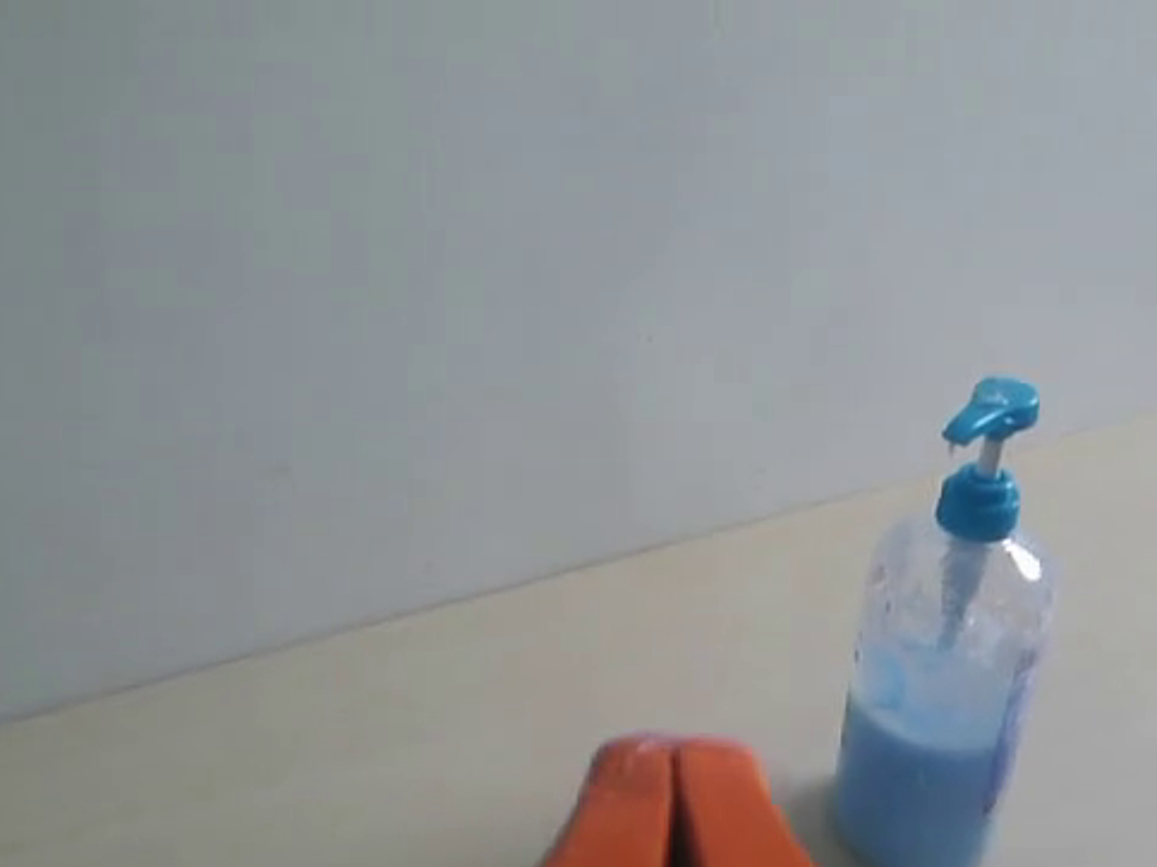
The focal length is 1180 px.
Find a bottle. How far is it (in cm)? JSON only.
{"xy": [959, 592], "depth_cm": 51.8}
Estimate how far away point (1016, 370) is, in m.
0.919
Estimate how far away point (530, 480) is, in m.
0.755
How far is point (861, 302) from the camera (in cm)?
80.9
